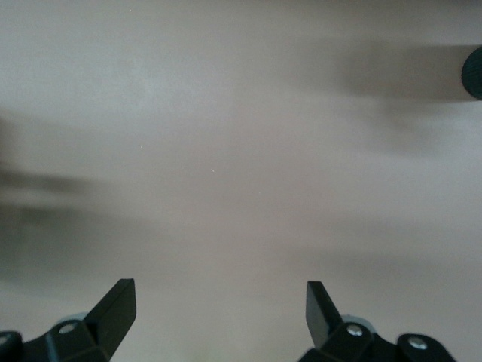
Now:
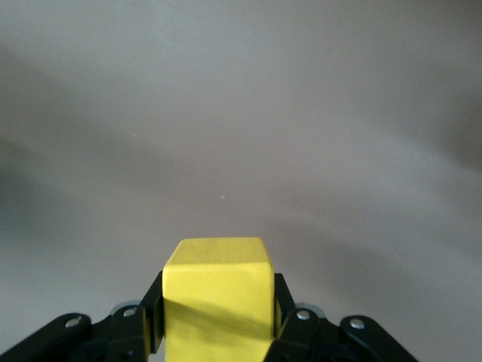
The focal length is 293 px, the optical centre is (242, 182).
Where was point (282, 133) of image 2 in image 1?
[238, 114]
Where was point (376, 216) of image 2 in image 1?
[318, 148]
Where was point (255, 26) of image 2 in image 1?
[199, 53]
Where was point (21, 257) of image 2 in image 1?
[81, 268]
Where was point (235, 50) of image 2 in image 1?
[191, 72]
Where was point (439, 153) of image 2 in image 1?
[341, 93]
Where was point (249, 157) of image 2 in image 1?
[222, 136]
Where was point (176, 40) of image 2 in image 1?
[152, 77]
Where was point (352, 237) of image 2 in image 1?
[308, 168]
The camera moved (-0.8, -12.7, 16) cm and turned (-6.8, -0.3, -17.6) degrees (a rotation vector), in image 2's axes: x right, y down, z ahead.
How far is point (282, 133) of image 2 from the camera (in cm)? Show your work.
In image 1: (238, 114)
Lens distortion: small
With the camera's turn undone = (238, 114) rotated by (6.8, 0.3, 17.6) degrees = (266, 79)
Shift in y = 79 - 133 = -54 px
Pixels from centre = 79 - 182 = -103 px
Depth = (focal length * move down - pixels from centre * move ahead) / shift = (293 * (-12.7) - (-103) * 16) / (-54) = (-3721.1 - (-1648)) / (-54) = -2073.1 / (-54) = 38.4 cm
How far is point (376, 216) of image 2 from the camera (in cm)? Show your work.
In image 1: (318, 148)
Lens distortion: small
With the camera's turn undone = (318, 148) rotated by (6.8, 0.3, 17.6) degrees = (333, 138)
Shift in y = 138 - 216 = -78 px
Pixels from centre = 138 - 182 = -44 px
Depth = (focal length * move down - pixels from centre * move ahead) / shift = (293 * (-12.7) - (-44) * 16) / (-78) = (-3721.1 - (-704)) / (-78) = -3017.1 / (-78) = 38.7 cm
